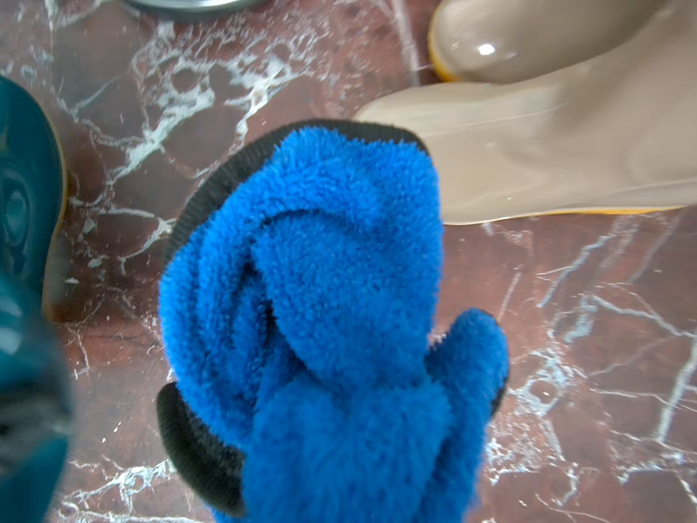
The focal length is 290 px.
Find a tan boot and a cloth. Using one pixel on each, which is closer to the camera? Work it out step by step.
Tan boot: pixel (581, 149), depth ≈ 14.2 cm
Cloth: pixel (323, 293), depth ≈ 6.5 cm
Depths: 6.5 < 14.2
Answer: cloth
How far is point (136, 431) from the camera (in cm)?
26.2
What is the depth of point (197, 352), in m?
0.07
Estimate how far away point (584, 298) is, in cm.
22.4
